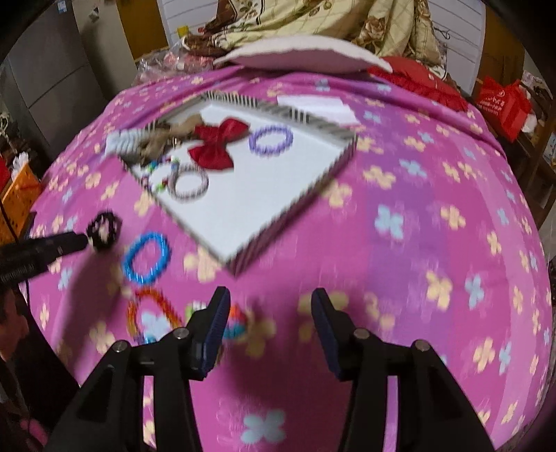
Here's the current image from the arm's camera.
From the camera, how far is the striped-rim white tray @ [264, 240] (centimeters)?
About 18.8 cm.
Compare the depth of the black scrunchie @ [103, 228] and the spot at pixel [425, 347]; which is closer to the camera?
The spot at pixel [425, 347] is in front.
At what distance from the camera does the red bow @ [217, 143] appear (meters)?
0.272 m, roughly.
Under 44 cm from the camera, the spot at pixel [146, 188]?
yes
